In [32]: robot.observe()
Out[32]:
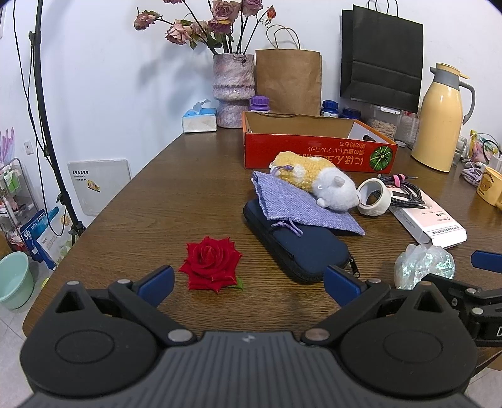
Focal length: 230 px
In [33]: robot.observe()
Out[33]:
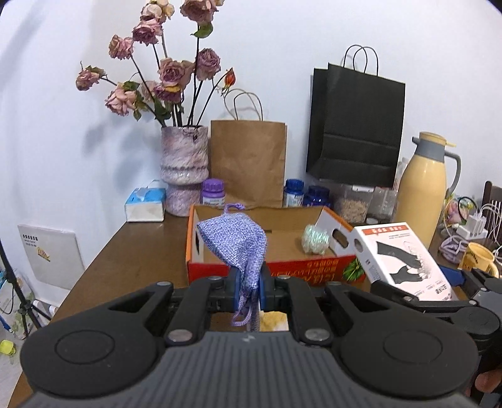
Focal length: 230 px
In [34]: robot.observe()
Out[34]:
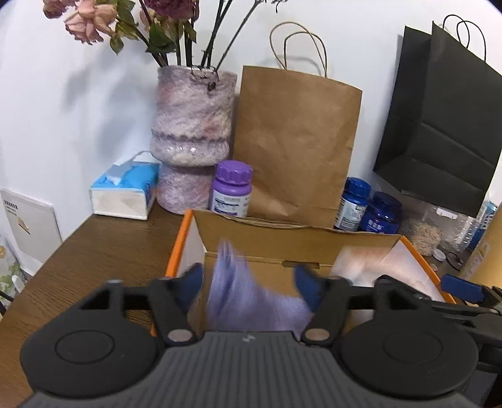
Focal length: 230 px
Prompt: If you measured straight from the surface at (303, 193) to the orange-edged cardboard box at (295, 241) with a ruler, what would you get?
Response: 109 millimetres.

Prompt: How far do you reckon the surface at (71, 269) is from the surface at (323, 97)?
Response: 435 millimetres.

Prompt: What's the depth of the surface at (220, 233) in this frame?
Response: 297 millimetres.

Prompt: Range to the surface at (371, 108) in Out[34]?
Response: 382 millimetres.

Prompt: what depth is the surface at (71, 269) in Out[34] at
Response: 232 millimetres.

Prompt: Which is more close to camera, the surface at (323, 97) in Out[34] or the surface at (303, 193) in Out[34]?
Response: The surface at (323, 97) in Out[34].

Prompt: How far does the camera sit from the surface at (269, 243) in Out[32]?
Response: 250 millimetres.

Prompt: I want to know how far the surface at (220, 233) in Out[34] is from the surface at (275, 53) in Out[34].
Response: 325 millimetres.

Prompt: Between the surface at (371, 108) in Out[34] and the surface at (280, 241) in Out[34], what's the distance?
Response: 316 millimetres.

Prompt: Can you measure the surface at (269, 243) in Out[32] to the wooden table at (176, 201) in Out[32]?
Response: 173 millimetres.

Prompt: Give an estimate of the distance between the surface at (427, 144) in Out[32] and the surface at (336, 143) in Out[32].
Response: 349 millimetres.

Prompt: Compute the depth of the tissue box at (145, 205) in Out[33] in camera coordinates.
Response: 555 millimetres.

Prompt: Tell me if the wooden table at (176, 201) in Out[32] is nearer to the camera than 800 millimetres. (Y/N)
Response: Y.

